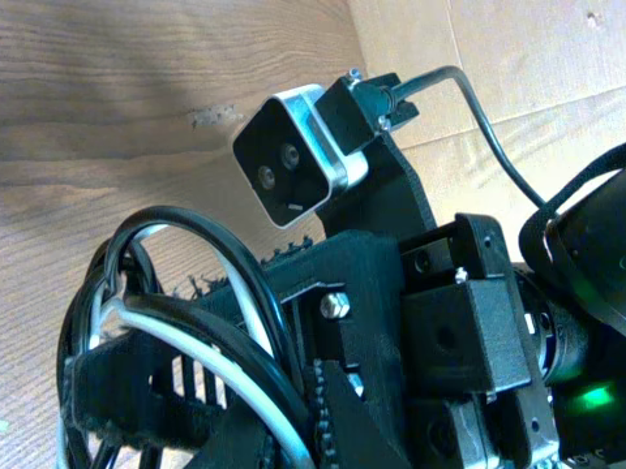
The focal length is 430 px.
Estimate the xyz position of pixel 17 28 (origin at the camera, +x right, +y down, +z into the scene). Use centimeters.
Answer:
(-18.3, -12.8, 25.3)

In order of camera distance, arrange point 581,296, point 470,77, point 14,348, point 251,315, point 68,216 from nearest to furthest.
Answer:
point 251,315 → point 581,296 → point 14,348 → point 68,216 → point 470,77

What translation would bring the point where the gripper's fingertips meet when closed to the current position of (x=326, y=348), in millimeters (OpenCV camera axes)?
(8, -4, 15)

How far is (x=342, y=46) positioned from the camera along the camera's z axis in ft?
2.440

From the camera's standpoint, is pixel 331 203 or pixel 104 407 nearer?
pixel 104 407

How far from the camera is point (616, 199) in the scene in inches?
5.53

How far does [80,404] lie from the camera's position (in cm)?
9.0

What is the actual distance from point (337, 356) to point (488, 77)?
77.5cm

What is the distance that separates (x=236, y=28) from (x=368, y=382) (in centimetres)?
45.8

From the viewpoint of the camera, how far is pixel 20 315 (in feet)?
0.749

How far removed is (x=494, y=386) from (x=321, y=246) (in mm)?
53

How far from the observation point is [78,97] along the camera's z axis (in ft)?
0.927

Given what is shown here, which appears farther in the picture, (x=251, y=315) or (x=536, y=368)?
(x=536, y=368)

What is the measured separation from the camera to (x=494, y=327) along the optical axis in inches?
4.05

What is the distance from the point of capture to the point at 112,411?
0.291 feet

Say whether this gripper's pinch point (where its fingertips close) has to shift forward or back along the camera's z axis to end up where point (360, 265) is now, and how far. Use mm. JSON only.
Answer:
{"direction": "forward", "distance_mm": 17}

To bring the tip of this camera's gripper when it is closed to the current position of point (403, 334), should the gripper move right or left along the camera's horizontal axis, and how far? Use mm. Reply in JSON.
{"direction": "right", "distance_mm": 28}

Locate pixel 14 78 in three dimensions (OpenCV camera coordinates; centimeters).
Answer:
(-18.0, -9.4, 24.7)

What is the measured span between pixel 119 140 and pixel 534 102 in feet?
2.271

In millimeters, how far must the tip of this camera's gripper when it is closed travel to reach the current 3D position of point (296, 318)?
19

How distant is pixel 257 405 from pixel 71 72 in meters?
0.296

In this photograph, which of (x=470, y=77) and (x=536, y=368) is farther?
(x=470, y=77)

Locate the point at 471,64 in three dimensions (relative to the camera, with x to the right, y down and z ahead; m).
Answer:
(0.281, -0.302, 0.757)

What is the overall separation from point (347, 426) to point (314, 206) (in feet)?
0.333

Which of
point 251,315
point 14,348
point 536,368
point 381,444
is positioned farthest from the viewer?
point 14,348

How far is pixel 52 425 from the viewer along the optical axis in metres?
0.234

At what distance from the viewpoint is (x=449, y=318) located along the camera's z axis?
0.106 metres
